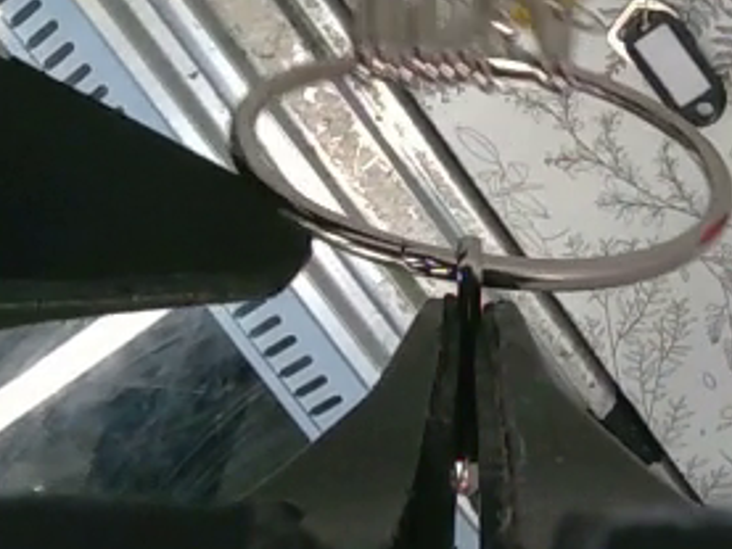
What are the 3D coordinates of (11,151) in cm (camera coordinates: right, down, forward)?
(-5.8, -2.1, 17.7)

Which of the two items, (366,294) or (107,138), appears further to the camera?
(366,294)

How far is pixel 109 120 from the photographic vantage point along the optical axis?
18.4 centimetres

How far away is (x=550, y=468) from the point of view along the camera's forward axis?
0.08 m

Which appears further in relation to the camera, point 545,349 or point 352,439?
point 545,349

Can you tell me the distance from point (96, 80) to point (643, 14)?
0.738ft

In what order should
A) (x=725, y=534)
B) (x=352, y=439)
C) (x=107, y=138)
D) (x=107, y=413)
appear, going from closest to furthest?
(x=725, y=534) < (x=352, y=439) < (x=107, y=138) < (x=107, y=413)

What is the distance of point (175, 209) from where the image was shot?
0.17 meters

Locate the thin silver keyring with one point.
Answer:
(590,278)

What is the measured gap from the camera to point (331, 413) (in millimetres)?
471

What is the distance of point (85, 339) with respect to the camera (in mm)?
493

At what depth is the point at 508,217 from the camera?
0.41 meters

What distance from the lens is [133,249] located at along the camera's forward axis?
6.68 inches

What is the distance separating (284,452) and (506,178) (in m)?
0.17

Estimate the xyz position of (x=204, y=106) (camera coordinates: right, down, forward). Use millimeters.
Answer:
(-65, -69, 427)

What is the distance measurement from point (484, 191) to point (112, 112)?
24.0 cm

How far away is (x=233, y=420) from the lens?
48.7 cm

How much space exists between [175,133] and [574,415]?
14.19 inches
